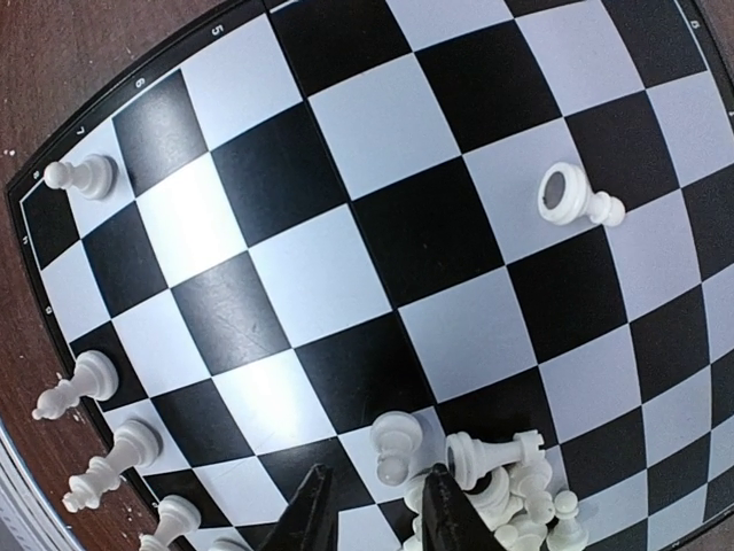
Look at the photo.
Report the point-to-point distance between the surface at column 523, row 393 and the surface at column 690, row 344. (in cm) Round it. ~6 centimeters.
Is the camera more than 5 centimeters away from the surface at column 333, row 365? (Y/N) Y.
From where this photo was taken, how far away is the surface at column 567, row 134 (cm)? Round it. ~9 centimeters.
Can you measure the surface at column 365, row 96 to the surface at column 151, row 207 (cm)? Round it. ~7 centimeters.
Length of the straight line joining the surface at column 333, row 365 and the surface at column 567, row 134 (cm)? Round it. ~9 centimeters.
I'd like the distance from the camera to the surface at column 523, row 393. (in cm) Round it. ~11 centimeters.
Need depth of the surface at column 365, row 96 from the camera. (in cm) Round it. ~10 centimeters.
Less than 7 centimeters between the lens and the surface at column 559, row 517? (Y/N) N.
